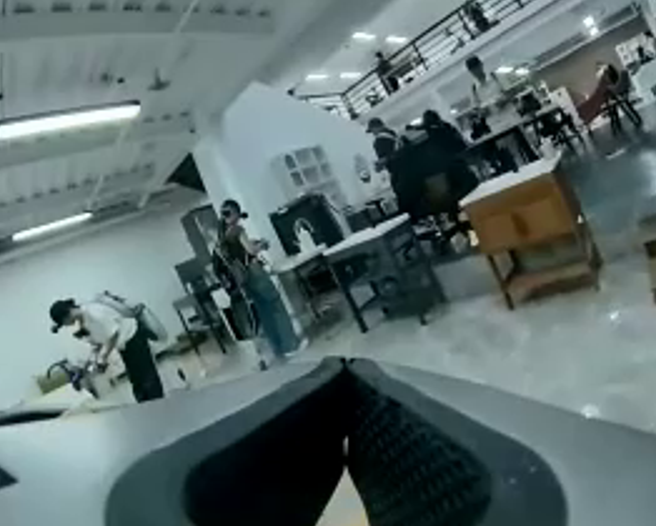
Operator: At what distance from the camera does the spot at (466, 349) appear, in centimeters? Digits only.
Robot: 216.1
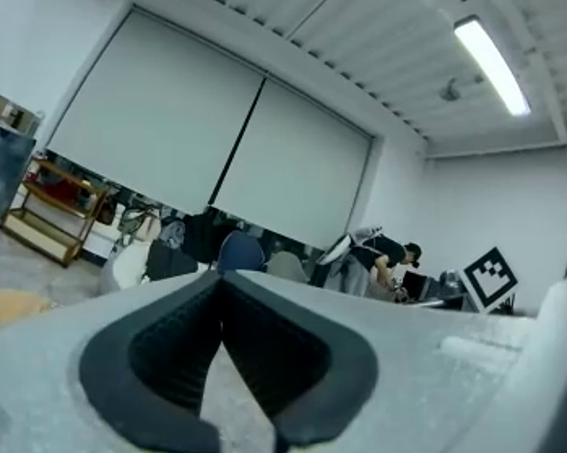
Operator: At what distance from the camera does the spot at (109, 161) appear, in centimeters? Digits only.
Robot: 189.3
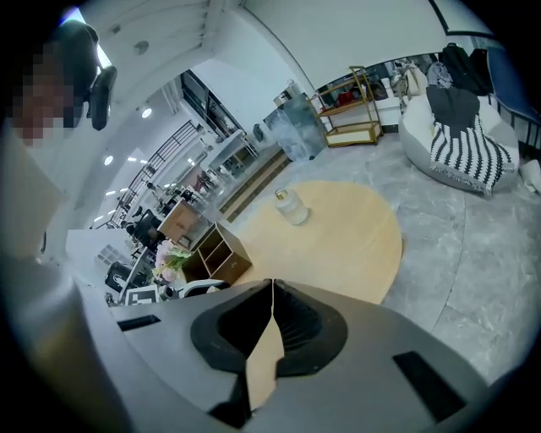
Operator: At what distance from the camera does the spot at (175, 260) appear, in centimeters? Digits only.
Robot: 32.8
